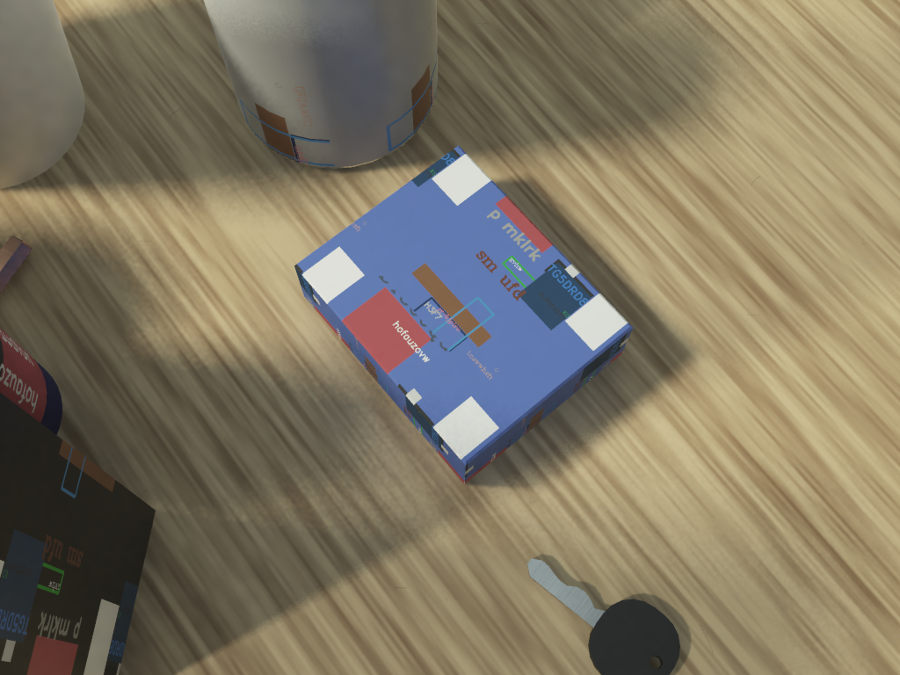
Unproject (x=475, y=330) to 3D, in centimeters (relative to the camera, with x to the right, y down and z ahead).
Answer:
(0.8, -0.2, 33.3)

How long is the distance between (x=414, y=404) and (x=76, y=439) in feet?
0.376

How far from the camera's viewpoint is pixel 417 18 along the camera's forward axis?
328 millimetres

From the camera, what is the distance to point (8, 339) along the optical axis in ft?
1.040

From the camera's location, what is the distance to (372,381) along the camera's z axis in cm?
35.6

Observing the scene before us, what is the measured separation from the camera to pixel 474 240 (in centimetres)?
34.4

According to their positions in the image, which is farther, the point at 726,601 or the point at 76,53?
the point at 76,53

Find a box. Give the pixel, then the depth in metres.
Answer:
[462,311], 0.335 metres

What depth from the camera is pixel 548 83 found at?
39.6 cm

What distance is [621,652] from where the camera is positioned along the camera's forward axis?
32.2 centimetres

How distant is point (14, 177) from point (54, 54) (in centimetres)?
5.1

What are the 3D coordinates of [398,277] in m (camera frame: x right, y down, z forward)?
(-0.016, -0.019, 0.339)

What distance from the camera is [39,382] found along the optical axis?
33.3 cm

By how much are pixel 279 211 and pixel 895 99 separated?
23.0cm

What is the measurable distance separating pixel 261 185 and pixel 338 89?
2.47 inches

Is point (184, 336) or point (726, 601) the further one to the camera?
point (184, 336)

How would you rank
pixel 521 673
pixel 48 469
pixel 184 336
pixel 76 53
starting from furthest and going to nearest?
1. pixel 76 53
2. pixel 184 336
3. pixel 521 673
4. pixel 48 469

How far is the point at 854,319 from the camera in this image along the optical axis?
1.194ft
